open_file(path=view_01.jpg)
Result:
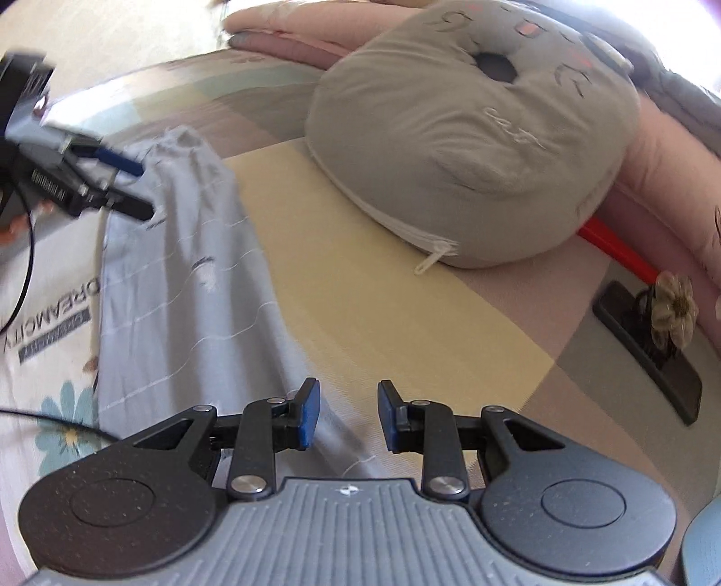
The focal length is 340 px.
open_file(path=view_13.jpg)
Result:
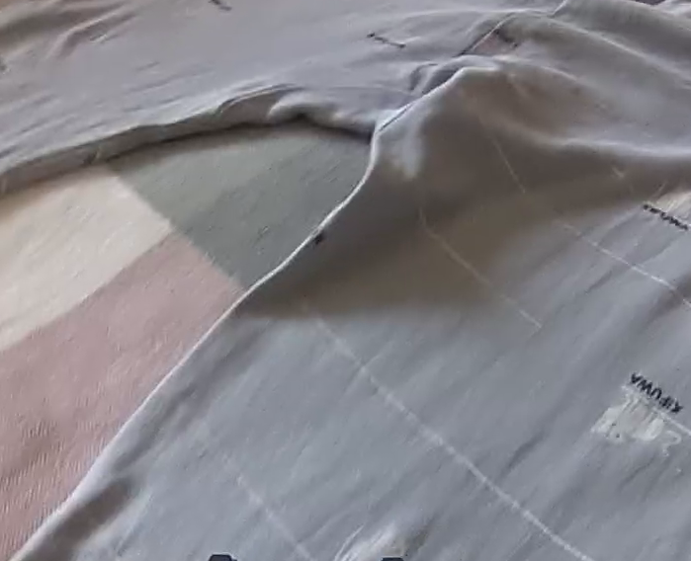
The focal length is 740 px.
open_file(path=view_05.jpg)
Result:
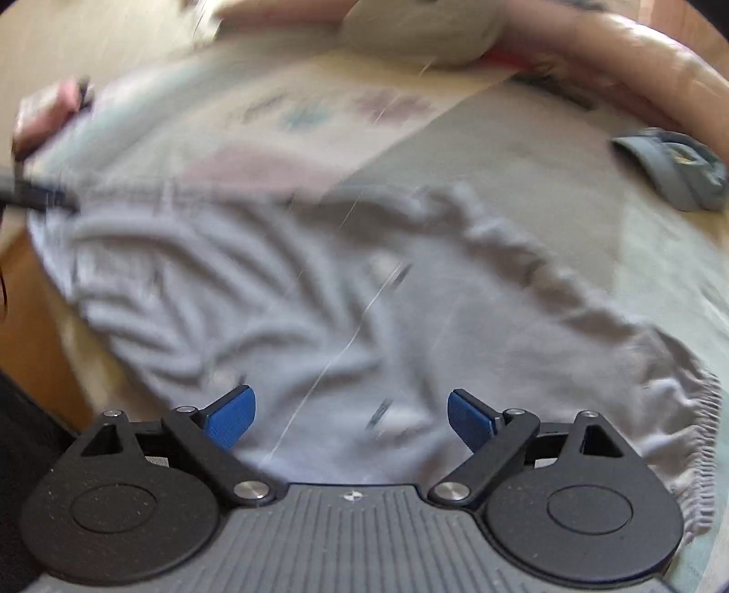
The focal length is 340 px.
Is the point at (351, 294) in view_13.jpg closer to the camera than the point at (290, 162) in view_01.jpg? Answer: Yep
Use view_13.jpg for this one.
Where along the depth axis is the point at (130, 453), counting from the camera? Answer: Around 7.8 inches
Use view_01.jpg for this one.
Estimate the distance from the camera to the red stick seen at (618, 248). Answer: Around 11.6 inches
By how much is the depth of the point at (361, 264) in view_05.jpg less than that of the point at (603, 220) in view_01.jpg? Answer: 3.2 inches
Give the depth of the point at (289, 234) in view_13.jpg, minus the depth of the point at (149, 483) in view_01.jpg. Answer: 8.2 inches
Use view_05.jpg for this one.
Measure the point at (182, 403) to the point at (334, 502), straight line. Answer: Around 6.1 inches
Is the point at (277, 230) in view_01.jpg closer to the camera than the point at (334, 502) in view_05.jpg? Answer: Nope
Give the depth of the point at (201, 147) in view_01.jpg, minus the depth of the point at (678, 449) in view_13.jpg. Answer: 4.4 inches
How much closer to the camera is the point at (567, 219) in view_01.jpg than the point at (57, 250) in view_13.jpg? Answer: 2.1 inches
